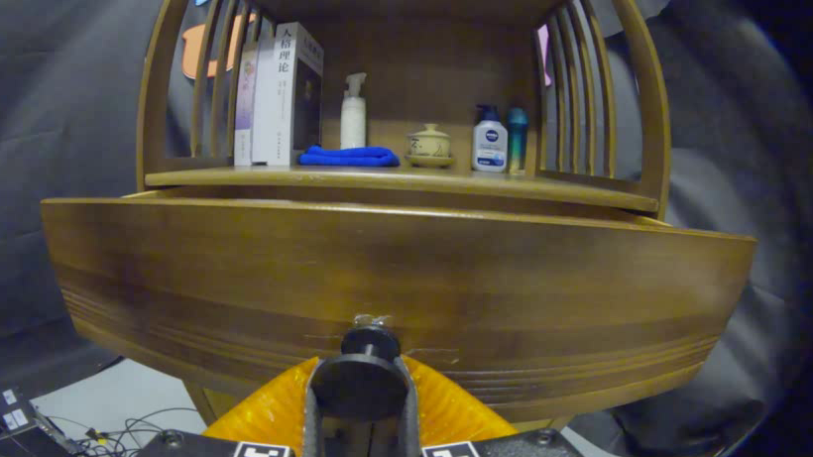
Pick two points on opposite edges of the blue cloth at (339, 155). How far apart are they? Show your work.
True size ~ 14.0 cm
Endpoints: (301, 155), (397, 157)
Apparent size = sqrt((397 - 301)**2 + (157 - 155)**2) = 96 px
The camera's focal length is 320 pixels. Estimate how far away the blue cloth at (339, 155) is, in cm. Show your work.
Depth = focal length * true size / apparent size = 320 * 14.0 / 96 = 46.7 cm
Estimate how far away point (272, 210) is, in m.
0.139
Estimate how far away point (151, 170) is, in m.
0.301
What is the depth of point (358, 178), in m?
0.261
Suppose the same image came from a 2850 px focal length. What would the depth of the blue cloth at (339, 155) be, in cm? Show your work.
Depth = focal length * true size / apparent size = 2850 * 14.0 / 96 = 415.6 cm
